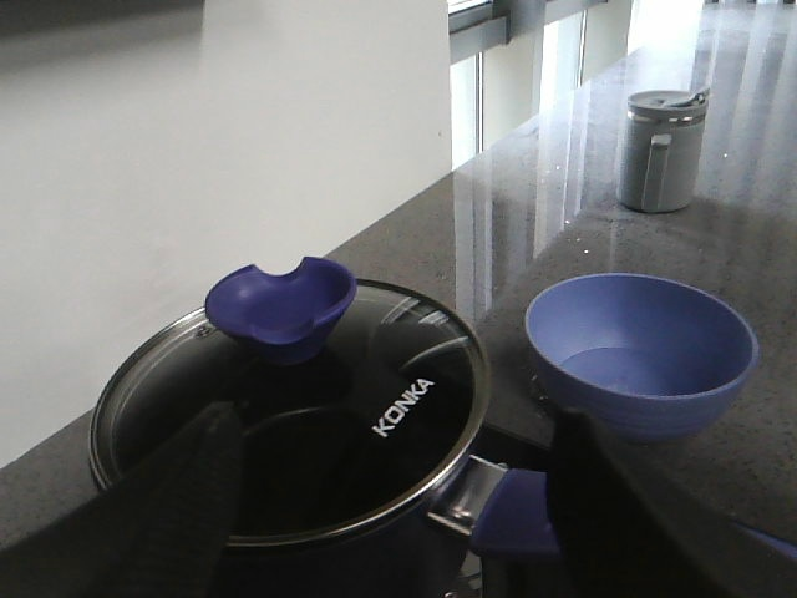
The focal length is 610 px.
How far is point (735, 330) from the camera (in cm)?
41.8
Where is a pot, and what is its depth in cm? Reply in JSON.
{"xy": [366, 491], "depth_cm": 21.0}
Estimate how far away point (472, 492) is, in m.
0.23
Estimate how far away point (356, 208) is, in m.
0.71
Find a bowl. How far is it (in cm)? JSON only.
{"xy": [640, 351], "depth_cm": 48.2}
